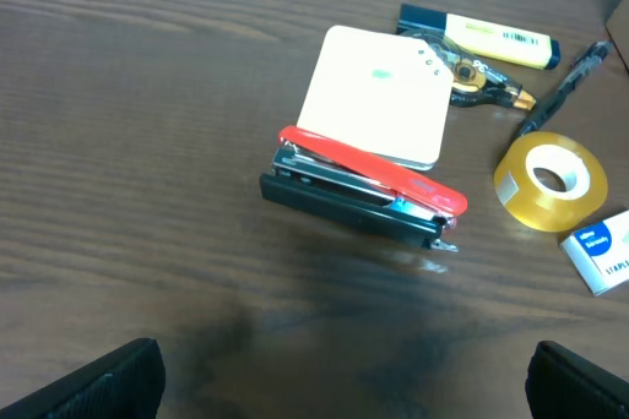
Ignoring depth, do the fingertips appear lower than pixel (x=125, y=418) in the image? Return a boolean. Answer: False
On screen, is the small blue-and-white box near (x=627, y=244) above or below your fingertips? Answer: Above
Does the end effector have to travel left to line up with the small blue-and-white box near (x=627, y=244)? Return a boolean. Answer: False
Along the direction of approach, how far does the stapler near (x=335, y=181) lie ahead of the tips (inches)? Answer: Approximately 4.5 in
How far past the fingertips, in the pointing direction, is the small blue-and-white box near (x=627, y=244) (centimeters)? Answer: Approximately 10.3 cm
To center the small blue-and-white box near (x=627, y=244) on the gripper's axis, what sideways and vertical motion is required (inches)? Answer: Right 5.6 in, down 1.0 in
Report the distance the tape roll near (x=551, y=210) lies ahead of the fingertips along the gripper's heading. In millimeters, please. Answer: Approximately 116 mm
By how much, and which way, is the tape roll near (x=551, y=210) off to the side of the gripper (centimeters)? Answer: Right 10.8 cm
